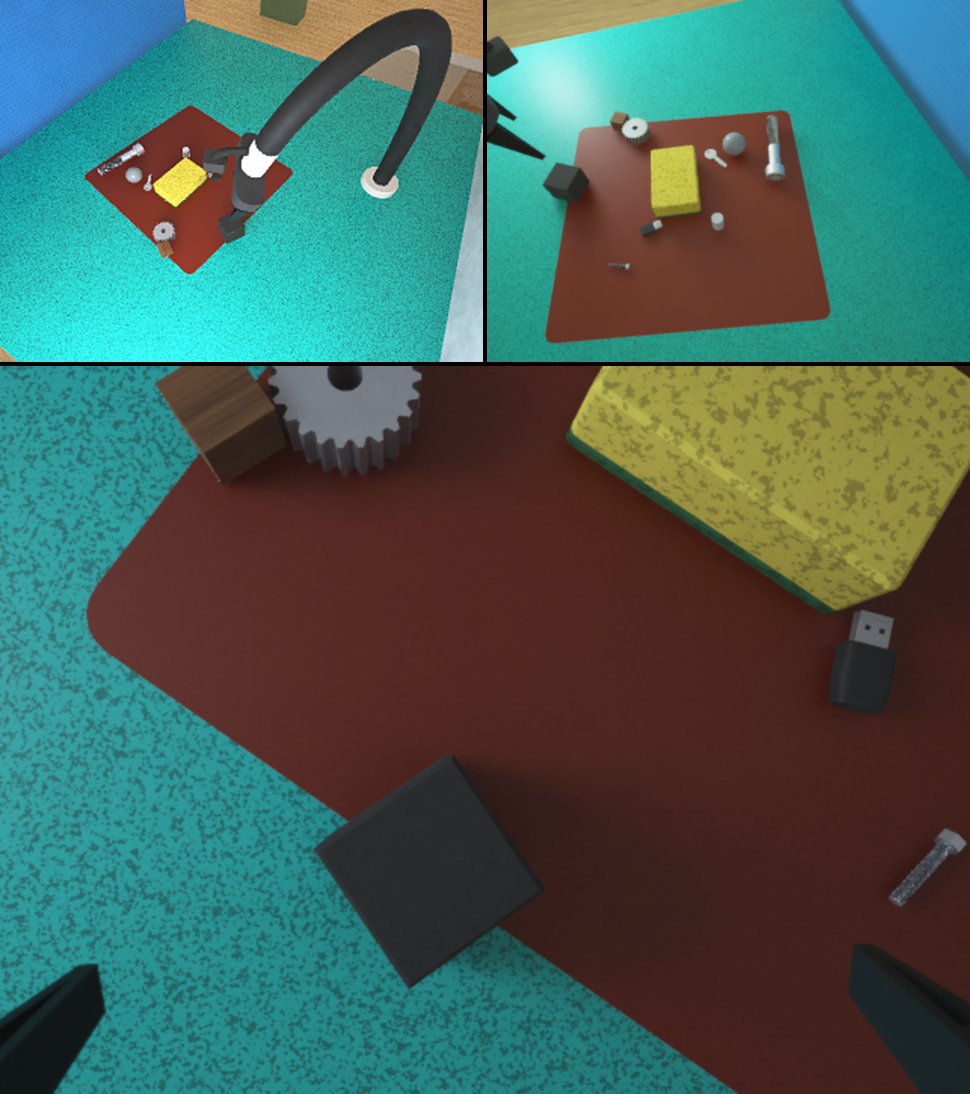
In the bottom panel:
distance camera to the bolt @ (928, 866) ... 26.2 centimeters.
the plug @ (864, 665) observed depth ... 25.9 centimeters.
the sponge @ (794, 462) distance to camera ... 23.0 centimeters.
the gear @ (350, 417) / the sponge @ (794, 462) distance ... 13.6 centimeters.
